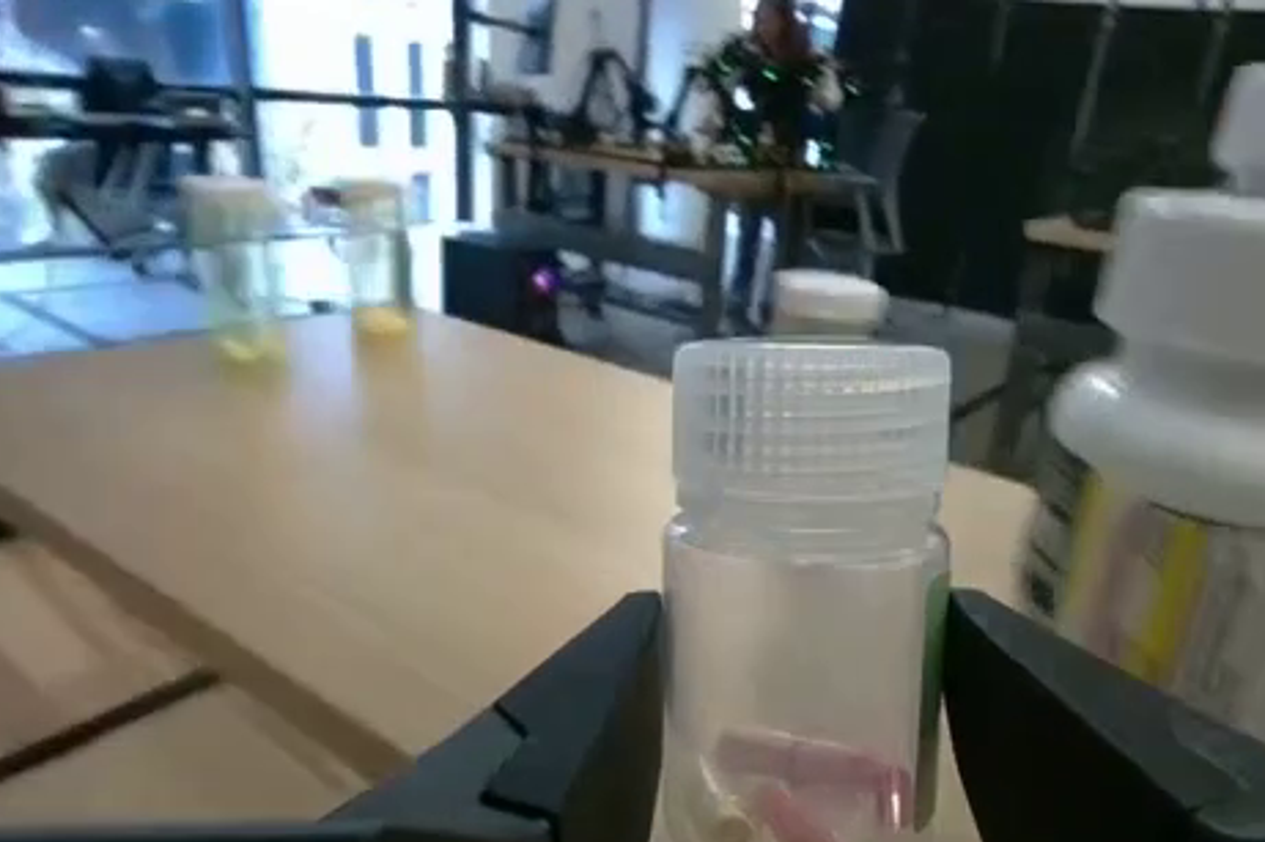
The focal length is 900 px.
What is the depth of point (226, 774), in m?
0.33
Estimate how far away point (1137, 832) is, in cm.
6.8
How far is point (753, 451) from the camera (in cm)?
9.1
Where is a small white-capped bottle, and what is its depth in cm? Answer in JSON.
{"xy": [810, 421], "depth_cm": 9.0}
